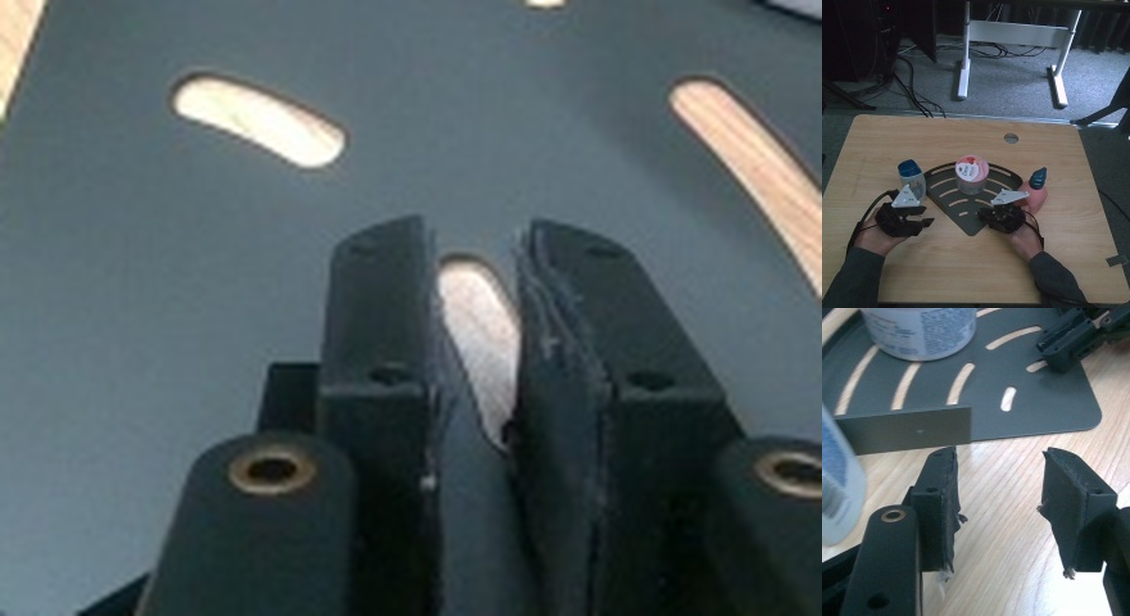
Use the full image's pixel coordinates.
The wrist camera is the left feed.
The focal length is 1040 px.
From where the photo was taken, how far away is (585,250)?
0.090m

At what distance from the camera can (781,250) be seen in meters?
0.120

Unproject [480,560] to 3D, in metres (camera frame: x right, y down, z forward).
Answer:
(0.006, 0.023, 0.096)

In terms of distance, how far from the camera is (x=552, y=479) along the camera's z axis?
8.4cm

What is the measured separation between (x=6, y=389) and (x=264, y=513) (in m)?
0.065

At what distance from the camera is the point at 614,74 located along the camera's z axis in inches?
5.26

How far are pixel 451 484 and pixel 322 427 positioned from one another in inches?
1.12

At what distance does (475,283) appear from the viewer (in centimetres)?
11.5

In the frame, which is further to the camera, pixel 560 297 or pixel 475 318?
pixel 475 318

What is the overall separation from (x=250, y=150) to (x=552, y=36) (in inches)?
1.69

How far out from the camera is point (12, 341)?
119 millimetres

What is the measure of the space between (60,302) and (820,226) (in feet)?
0.292

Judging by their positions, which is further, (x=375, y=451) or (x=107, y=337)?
(x=107, y=337)

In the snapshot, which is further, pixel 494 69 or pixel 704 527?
pixel 494 69

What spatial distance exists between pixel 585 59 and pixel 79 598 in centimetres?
8.9

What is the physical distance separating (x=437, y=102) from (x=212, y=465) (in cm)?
7.7

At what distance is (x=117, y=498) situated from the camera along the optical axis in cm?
10.9

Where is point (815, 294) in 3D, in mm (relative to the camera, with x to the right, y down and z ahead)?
(45, -2, 117)

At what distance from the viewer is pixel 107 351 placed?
118 mm

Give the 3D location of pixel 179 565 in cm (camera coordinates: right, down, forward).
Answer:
(-1.3, 1.5, 5.9)

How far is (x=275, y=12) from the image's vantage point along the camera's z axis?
0.142m
